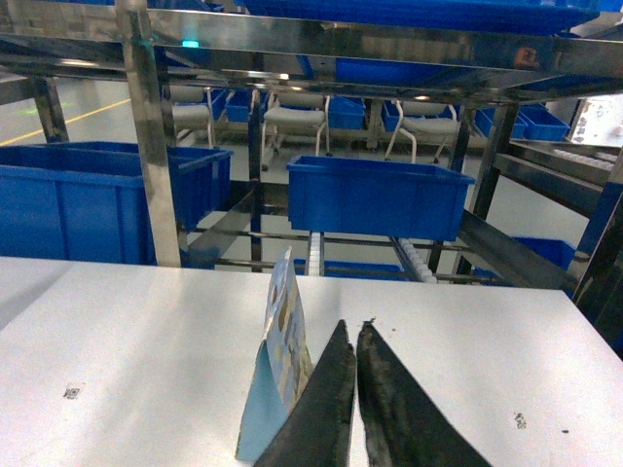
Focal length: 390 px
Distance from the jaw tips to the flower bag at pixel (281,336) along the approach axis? 157 millimetres.
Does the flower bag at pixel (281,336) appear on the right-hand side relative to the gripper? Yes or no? No.
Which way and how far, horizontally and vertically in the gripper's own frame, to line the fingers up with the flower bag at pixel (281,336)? Left: 41 millimetres, then down: 153 millimetres.
